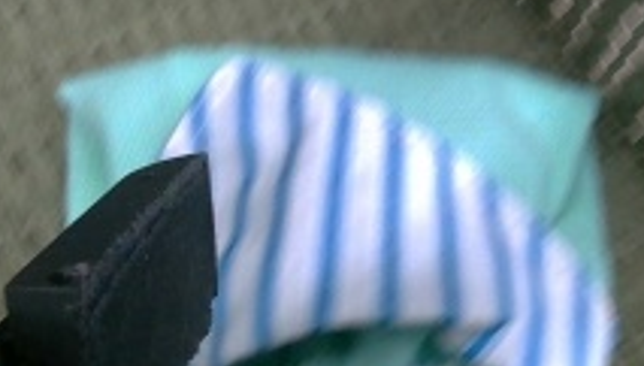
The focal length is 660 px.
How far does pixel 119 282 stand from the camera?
0.240 feet

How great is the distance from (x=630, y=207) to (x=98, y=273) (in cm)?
18.2

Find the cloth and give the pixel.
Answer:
(370,228)

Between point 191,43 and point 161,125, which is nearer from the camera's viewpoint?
point 161,125

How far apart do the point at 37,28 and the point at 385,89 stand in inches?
4.77

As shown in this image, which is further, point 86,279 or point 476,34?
point 476,34

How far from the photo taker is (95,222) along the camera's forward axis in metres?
0.080

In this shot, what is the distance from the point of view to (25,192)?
21.4 cm

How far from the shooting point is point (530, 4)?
0.723ft

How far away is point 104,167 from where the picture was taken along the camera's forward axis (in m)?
0.210

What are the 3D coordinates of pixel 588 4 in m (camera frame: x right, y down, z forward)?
(0.081, -0.054, 0.189)

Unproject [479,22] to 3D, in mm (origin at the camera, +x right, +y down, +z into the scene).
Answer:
(56, -57, 227)

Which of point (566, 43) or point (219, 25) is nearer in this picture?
point (566, 43)

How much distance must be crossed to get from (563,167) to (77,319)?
16.4 cm

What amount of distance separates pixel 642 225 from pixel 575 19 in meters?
0.070

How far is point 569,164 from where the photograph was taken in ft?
0.652

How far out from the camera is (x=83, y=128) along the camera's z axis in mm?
215

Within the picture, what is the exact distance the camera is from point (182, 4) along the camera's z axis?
235 millimetres
